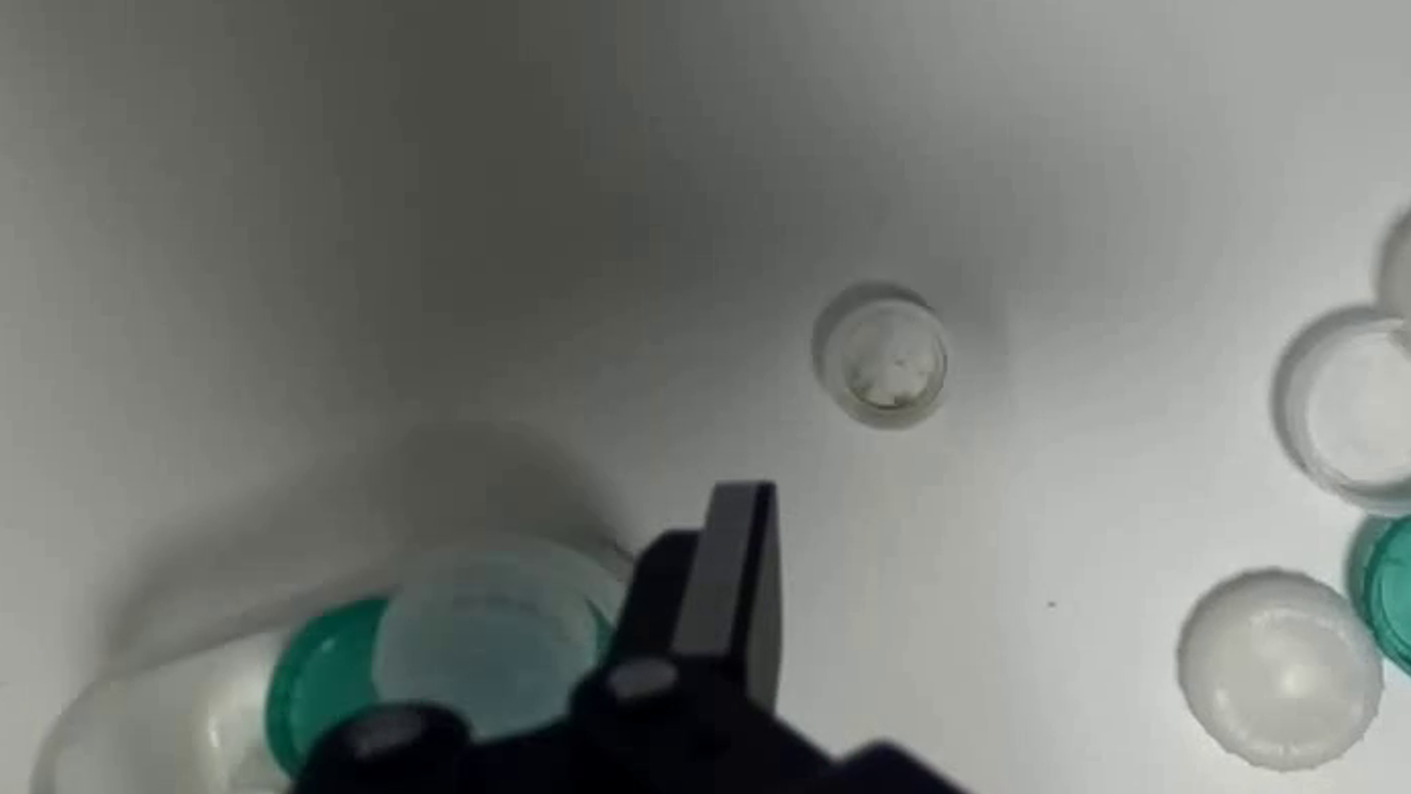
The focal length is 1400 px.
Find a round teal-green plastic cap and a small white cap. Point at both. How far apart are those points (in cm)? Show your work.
Round teal-green plastic cap: at (315, 690), depth: about 28.6 cm
Small white cap: at (1279, 660), depth: about 29.4 cm
Gap in the image plane: about 20.0 cm
Depth gap = 29.4 - 28.6 = 0.8 cm
Total distance = sqrt(gap in the image plane^2 + depth gap^2) = sqrt(20.0^2 + 0.8^2) = 20.0 cm
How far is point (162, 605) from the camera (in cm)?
30.3
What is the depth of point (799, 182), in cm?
29.5
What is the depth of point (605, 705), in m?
0.11
